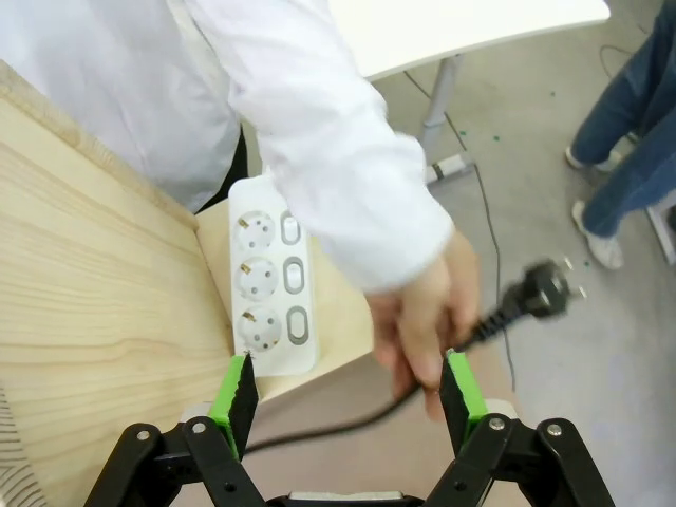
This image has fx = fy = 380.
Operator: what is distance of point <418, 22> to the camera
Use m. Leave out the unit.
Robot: 0.486
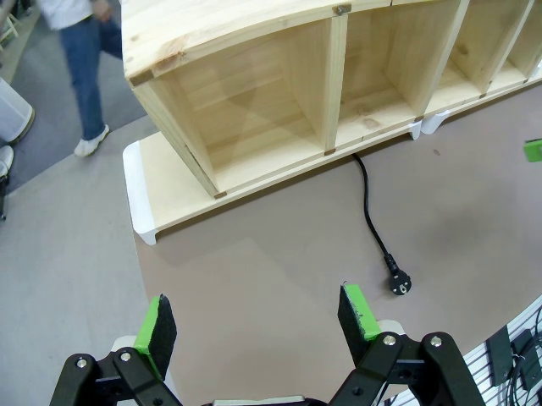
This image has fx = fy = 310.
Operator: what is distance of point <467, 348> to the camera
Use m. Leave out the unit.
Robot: 0.406
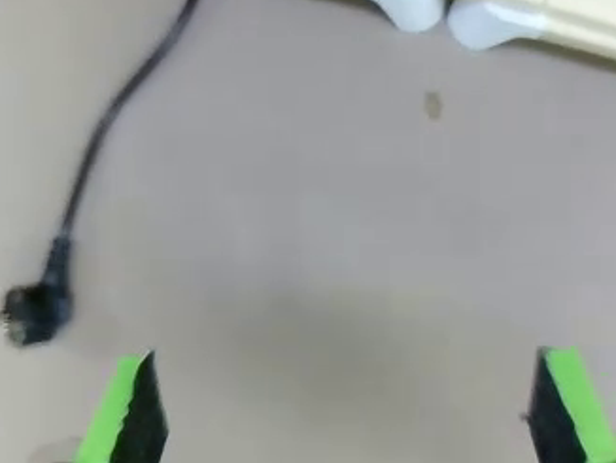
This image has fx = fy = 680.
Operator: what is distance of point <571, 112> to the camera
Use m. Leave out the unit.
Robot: 0.388
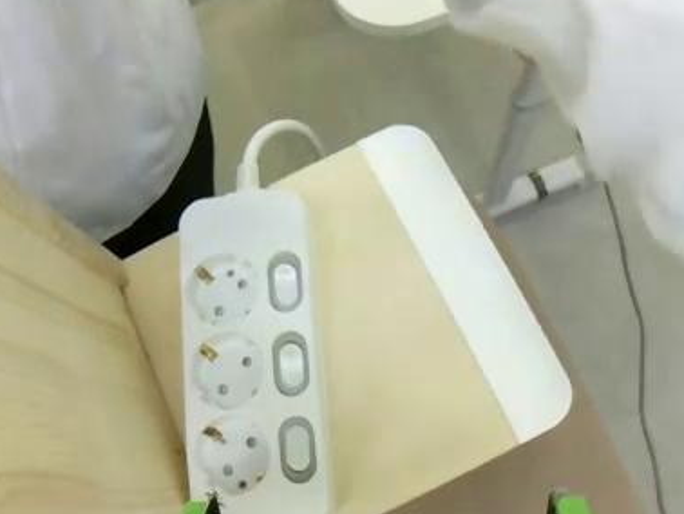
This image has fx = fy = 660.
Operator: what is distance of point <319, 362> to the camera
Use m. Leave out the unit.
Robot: 0.318
